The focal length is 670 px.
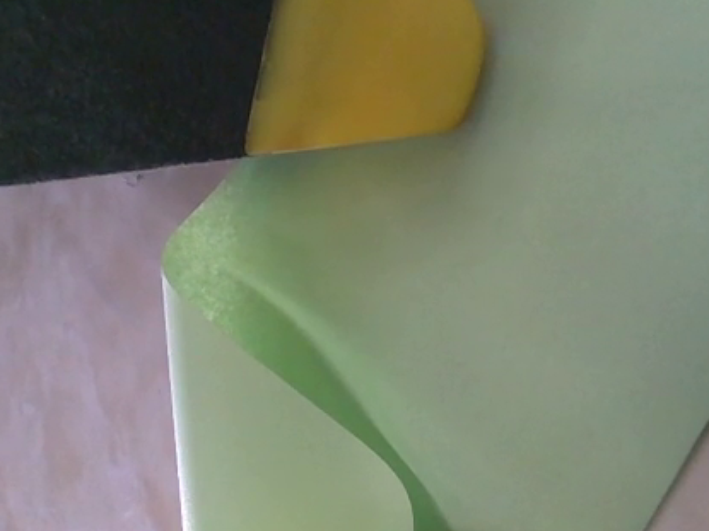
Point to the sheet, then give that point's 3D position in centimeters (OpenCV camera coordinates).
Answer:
(629, 246), at (3.4, -0.2, 8.2)

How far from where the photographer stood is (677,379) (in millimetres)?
75

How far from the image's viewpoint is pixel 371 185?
0.114 meters

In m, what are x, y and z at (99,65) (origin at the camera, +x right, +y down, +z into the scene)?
(-0.024, -0.018, 0.066)

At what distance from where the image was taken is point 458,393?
3.77 inches

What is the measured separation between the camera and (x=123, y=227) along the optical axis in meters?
0.171

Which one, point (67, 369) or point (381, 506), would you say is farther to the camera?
point (67, 369)

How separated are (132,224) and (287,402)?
0.235ft

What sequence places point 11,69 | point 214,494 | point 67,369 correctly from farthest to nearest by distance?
point 67,369
point 214,494
point 11,69

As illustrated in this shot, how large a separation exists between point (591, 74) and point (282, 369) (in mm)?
71

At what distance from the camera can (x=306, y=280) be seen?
12.2 cm

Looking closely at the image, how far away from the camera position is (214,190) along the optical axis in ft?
0.479

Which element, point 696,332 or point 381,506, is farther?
point 381,506

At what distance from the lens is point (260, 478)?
0.123 metres

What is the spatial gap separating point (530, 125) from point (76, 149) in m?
0.059

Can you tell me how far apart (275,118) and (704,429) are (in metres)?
0.059

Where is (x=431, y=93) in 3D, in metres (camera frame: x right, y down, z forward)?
(0.010, -0.022, 0.089)

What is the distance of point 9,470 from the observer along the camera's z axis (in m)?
0.199
